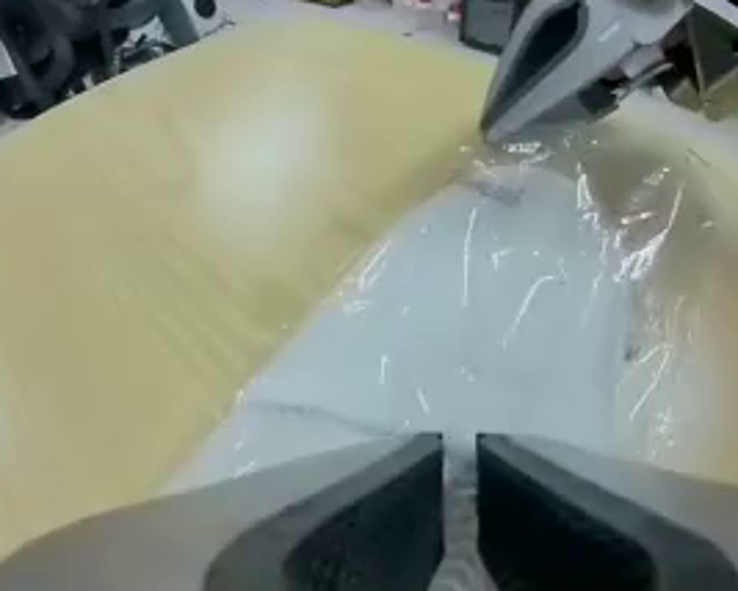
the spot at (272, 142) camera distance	25.8 cm
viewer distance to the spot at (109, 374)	16.8 cm
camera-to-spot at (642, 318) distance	13.6 cm
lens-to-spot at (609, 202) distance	17.1 cm
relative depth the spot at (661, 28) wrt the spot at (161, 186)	-12.1 cm
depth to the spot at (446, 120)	25.8 cm
